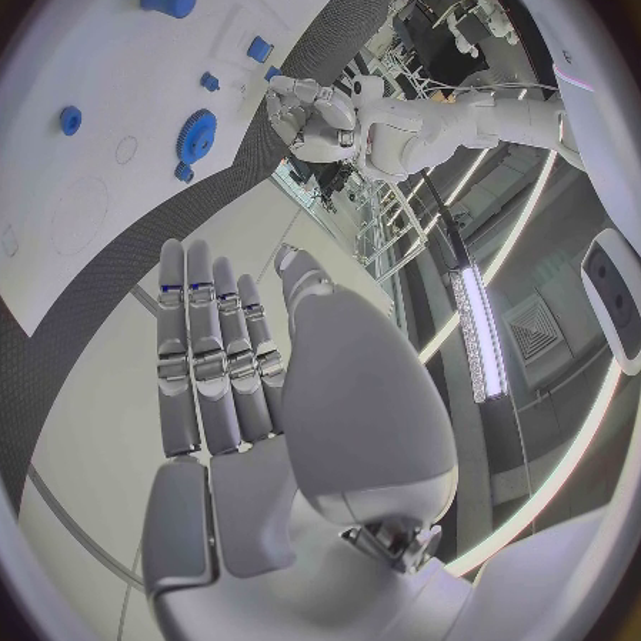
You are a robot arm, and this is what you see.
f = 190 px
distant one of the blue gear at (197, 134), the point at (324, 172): The point at (324, 172)
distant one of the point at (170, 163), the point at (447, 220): The point at (447, 220)
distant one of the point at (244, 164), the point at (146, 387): The point at (146, 387)
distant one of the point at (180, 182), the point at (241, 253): The point at (241, 253)
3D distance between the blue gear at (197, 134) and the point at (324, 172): 217 cm
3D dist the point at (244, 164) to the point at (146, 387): 96 cm
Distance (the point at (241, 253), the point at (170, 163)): 105 cm
